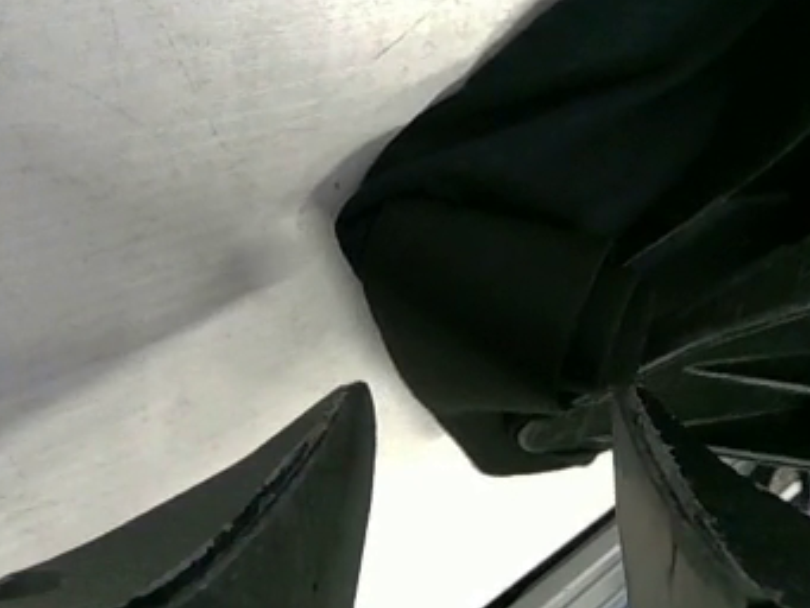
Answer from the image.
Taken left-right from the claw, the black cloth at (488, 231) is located 0.1 in to the left.
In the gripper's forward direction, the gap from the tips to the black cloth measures 1.4 in.
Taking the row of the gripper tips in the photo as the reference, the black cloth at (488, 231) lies above it.
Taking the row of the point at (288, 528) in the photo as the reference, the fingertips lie above it.
